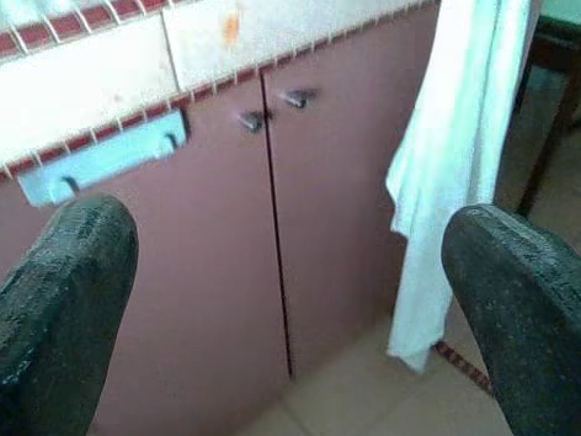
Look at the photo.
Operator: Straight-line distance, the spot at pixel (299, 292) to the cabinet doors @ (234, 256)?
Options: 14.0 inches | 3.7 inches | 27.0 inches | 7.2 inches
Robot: 7.2 inches
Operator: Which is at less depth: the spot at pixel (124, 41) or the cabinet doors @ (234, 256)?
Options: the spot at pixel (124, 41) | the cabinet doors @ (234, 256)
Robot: the spot at pixel (124, 41)
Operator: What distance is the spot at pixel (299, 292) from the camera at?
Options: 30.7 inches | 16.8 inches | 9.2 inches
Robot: 30.7 inches
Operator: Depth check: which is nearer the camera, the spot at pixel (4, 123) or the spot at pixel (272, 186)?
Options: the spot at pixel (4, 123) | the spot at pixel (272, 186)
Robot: the spot at pixel (4, 123)
